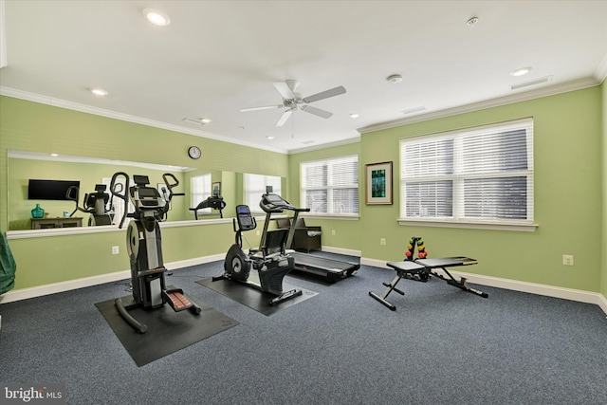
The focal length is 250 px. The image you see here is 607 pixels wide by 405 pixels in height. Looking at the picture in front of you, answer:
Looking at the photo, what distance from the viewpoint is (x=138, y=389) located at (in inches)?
66.6

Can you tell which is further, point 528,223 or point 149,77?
point 528,223

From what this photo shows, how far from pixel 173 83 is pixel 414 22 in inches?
106

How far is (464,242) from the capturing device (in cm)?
390

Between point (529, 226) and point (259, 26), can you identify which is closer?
point (259, 26)

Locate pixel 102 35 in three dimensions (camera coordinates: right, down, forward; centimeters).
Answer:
(-172, -143, 214)

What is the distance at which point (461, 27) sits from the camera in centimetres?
207

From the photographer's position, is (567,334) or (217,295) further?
(217,295)

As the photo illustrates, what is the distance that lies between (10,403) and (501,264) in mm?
5075

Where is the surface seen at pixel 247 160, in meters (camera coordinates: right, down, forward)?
(-1.34, -0.99, 5.91)

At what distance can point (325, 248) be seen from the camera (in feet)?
20.7

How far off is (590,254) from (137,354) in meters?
5.00

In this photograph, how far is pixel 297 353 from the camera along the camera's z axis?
207 centimetres

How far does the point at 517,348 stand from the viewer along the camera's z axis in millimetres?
2129

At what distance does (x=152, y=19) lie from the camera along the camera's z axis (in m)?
1.94

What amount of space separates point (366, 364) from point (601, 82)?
411cm

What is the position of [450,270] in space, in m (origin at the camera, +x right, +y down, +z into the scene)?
(2.42, 1.12, 4.09)

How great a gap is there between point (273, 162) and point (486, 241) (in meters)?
4.85

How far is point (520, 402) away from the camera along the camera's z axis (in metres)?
1.57

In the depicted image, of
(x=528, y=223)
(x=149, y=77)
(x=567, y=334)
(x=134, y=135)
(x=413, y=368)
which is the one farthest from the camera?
(x=134, y=135)

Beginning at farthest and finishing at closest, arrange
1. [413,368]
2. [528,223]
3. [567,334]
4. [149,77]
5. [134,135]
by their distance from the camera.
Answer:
[134,135], [528,223], [149,77], [567,334], [413,368]

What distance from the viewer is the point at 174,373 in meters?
1.85

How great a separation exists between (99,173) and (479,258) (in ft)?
19.5
